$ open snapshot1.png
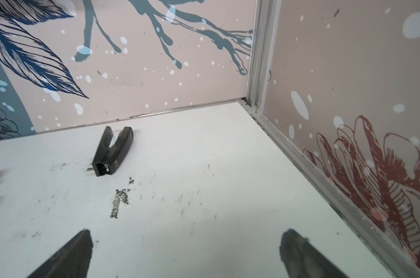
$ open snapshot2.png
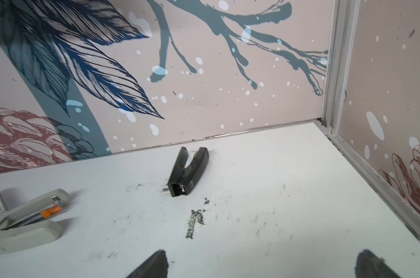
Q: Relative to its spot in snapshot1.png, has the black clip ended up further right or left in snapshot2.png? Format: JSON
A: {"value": "right"}
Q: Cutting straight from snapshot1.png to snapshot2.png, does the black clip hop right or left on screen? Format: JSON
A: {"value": "right"}
